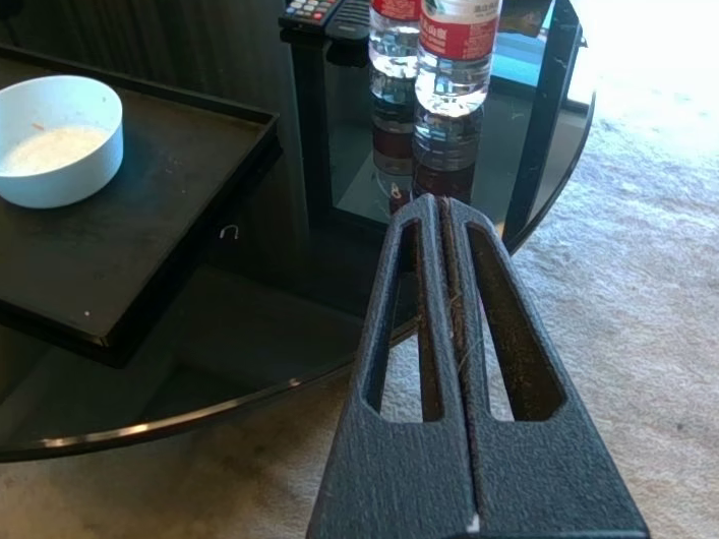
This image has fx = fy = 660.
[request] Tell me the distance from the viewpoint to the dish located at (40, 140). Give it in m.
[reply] 0.548 meters.
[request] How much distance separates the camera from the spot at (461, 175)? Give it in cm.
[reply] 51.5 centimeters.
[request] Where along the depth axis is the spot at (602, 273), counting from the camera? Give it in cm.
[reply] 101.1 centimeters.
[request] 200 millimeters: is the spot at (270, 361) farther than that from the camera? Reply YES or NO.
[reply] YES.
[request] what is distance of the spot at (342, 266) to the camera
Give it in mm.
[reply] 453 millimeters.
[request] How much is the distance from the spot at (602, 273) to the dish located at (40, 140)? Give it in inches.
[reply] 31.7 inches.
